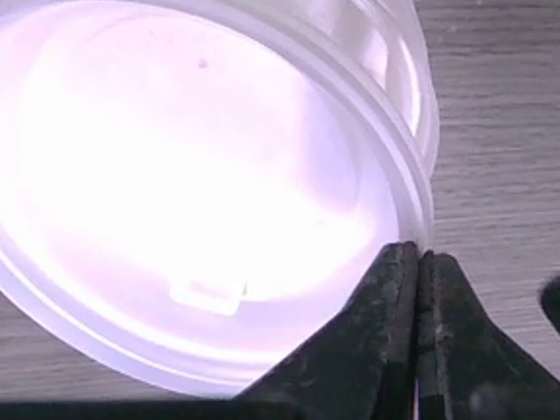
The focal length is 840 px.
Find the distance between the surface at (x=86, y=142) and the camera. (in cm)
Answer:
The depth is 16.8cm.
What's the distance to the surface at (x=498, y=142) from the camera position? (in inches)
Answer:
It's roughly 8.9in from the lens.
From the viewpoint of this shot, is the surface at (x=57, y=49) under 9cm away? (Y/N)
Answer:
N
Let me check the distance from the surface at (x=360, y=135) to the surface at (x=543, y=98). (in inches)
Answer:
They're about 3.3in apart.
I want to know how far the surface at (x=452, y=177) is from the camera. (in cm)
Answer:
23.4cm, roughly.
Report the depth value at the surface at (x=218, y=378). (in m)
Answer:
The depth is 0.179m.
